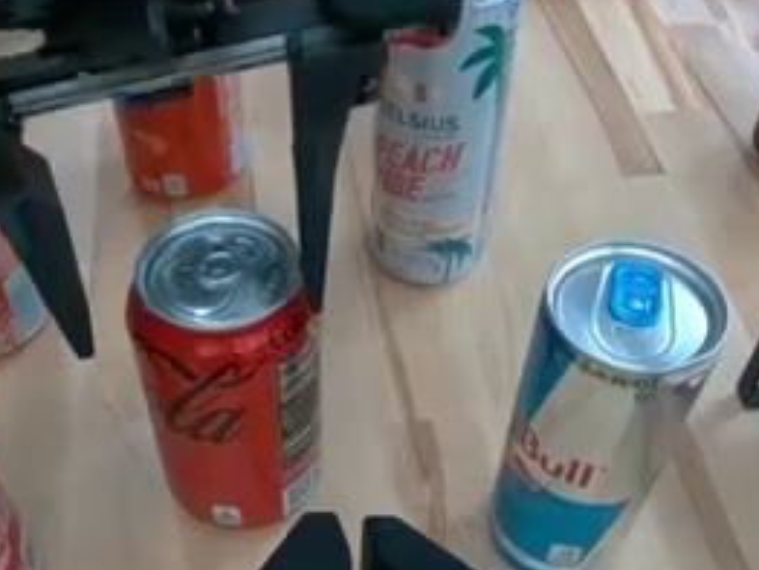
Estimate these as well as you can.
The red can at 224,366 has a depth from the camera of 30 centimeters.
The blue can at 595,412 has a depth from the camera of 27 centimeters.
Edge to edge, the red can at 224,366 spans 6 centimeters.
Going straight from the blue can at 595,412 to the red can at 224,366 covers 11 centimeters.
